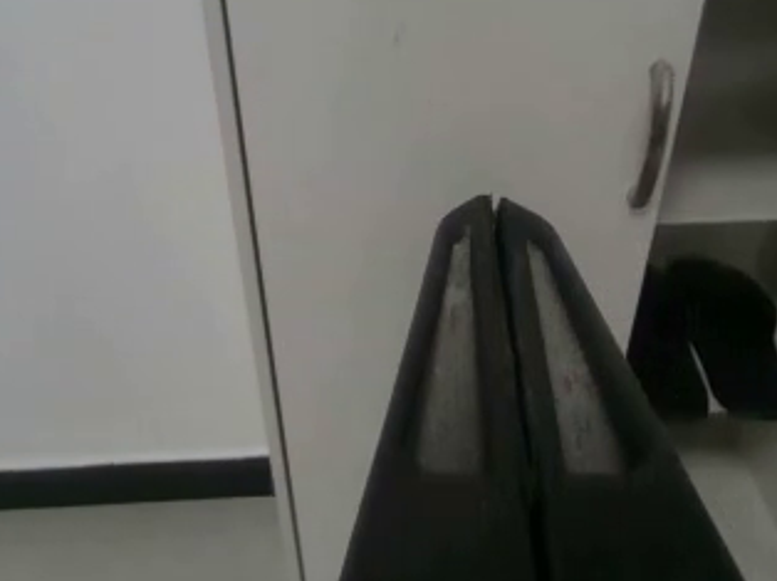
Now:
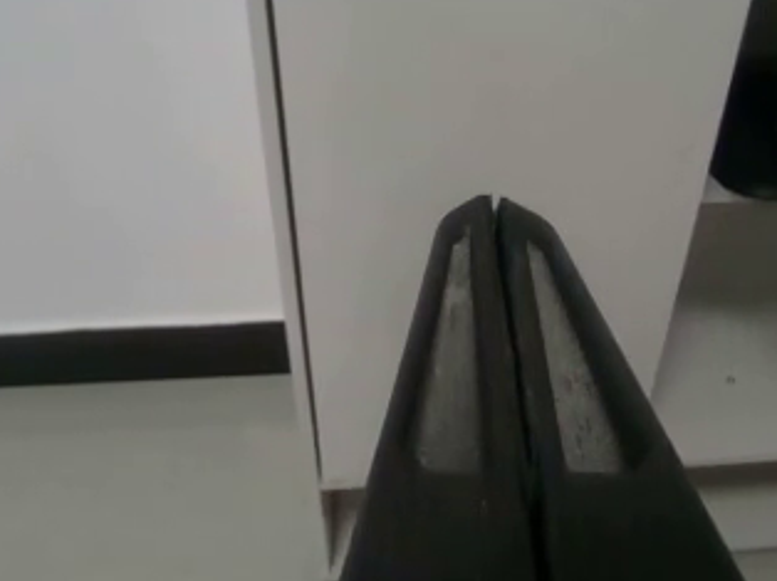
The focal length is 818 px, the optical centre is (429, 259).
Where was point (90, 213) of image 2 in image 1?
[115, 377]
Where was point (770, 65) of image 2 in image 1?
[687, 273]
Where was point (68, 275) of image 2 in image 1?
[94, 422]
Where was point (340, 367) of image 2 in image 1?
[323, 562]
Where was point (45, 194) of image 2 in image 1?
[77, 363]
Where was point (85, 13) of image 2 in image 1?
[115, 235]
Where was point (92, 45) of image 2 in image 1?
[120, 257]
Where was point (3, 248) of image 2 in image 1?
[40, 403]
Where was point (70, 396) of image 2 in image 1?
[94, 516]
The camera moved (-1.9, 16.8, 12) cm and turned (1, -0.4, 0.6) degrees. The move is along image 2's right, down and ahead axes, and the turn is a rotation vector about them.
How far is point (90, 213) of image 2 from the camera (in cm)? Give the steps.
In image 1: (115, 377)
Lens distortion: small
With the camera's turn undone = (115, 377) rotated by (-1, 0.4, -0.6) degrees = (122, 395)
Parallax in y = 395 - 213 = 182 px
Pixels from centre = 395 - 259 = 136 px
Depth = (focal length · move down - pixels from centre · move ahead) / parallax = (818 · 16.8 - 136 · 12) / 182 = (13742.4 - 1632) / 182 = 12110.4 / 182 = 66.5 cm
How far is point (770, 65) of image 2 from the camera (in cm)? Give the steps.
In image 1: (687, 273)
Lens distortion: small
With the camera's turn undone = (687, 273) rotated by (-1, 0.4, -0.6) degrees = (694, 285)
Parallax in y = 285 - 65 = 220 px
Pixels from centre = 285 - 259 = 26 px
Depth = (focal length · move down - pixels from centre · move ahead) / parallax = (818 · 16.8 - 26 · 12) / 220 = (13742.4 - 312) / 220 = 13430.4 / 220 = 61.0 cm
